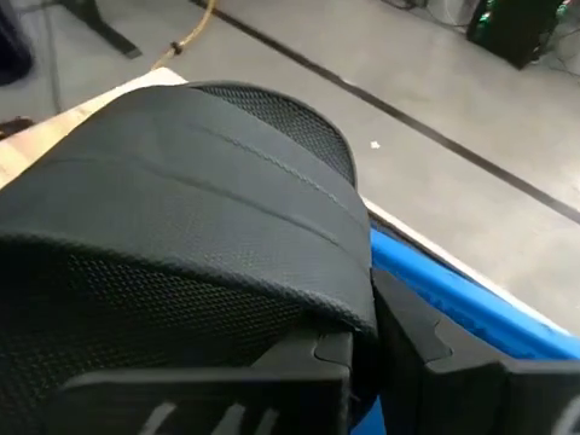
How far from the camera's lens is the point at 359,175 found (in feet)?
4.754

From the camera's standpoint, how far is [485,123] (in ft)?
5.565

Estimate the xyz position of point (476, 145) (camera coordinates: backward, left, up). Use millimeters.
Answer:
(-1602, -791, 305)

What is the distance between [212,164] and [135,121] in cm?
2.2

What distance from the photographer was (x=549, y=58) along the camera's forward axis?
2050 millimetres

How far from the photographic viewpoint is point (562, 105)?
183.0 cm

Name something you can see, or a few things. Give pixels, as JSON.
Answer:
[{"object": "mesh strap", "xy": [337, 317]}]

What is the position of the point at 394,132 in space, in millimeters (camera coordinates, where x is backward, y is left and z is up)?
(-1605, -437, 355)

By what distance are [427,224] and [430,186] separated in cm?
18.0

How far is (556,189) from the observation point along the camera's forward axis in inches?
58.53

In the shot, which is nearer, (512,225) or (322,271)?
(322,271)

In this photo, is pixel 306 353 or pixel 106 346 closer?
pixel 306 353

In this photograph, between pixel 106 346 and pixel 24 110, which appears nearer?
pixel 106 346

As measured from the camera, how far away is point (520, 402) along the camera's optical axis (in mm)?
34

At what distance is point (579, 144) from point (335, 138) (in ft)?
6.675

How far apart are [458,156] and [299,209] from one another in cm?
163.5

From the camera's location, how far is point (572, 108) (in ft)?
6.003

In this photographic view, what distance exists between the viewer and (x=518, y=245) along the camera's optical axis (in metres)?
1.311
